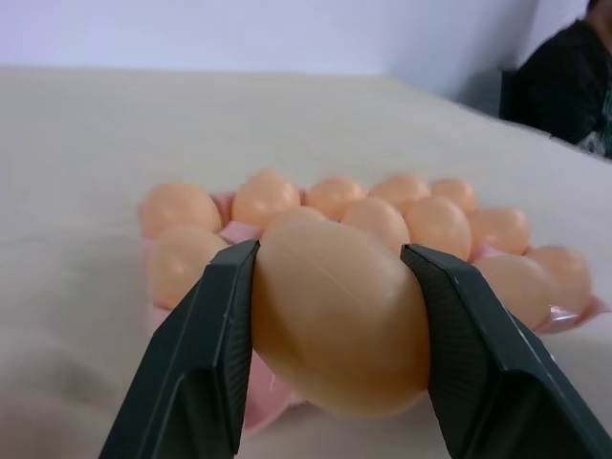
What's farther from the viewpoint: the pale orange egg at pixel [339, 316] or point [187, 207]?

point [187, 207]

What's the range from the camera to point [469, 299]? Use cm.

6.9

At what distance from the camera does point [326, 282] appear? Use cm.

8.2

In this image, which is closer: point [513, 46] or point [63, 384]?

point [63, 384]

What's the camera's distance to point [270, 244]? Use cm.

9.4

